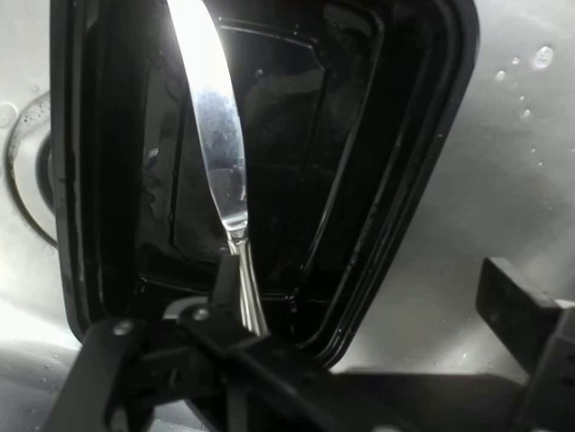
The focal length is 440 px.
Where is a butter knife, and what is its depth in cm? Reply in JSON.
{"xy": [221, 138], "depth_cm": 20.1}
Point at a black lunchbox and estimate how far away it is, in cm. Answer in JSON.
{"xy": [405, 148], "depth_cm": 18.8}
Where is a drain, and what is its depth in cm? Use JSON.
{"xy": [30, 167], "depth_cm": 22.9}
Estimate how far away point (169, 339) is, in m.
0.112
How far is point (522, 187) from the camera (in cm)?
25.2
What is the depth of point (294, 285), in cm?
28.1
